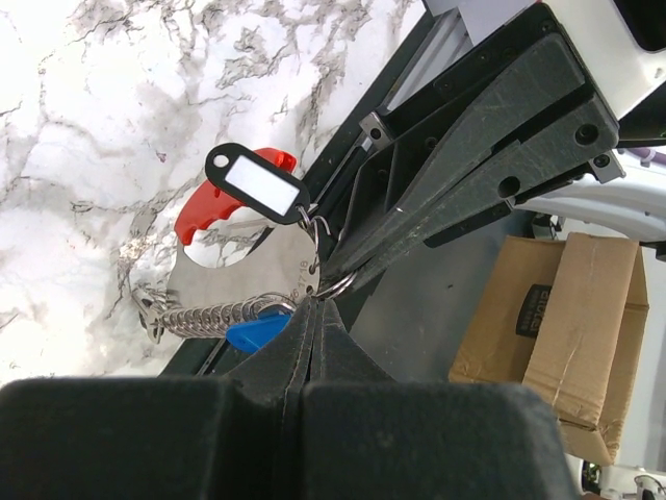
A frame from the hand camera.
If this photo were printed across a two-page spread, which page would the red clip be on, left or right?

Left.

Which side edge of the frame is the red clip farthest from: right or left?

Right.

